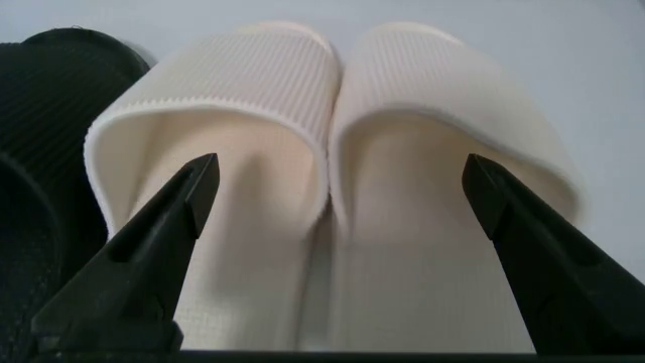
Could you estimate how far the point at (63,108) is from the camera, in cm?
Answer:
~16 centimeters
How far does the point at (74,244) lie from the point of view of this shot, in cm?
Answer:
~16 centimeters
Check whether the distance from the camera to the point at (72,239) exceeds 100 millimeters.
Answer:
yes
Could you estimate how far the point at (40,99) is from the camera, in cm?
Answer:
~16 centimeters
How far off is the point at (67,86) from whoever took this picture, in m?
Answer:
~0.17 meters
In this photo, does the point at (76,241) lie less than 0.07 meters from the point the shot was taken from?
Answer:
no
